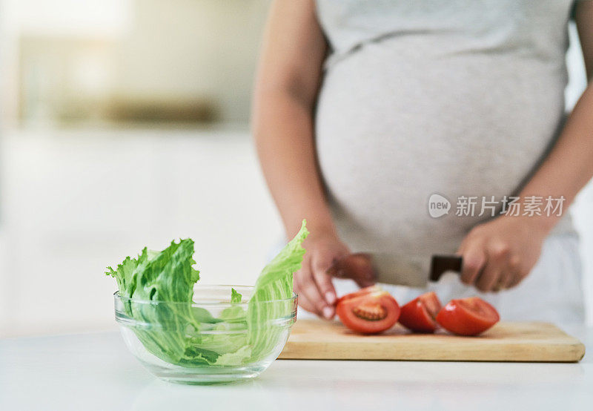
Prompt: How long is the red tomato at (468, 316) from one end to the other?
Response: around 0.067 meters

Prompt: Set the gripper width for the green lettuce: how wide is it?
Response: around 0.141 meters

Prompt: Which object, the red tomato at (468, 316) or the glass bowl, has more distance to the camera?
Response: the red tomato

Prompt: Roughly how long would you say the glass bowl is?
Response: around 0.142 meters

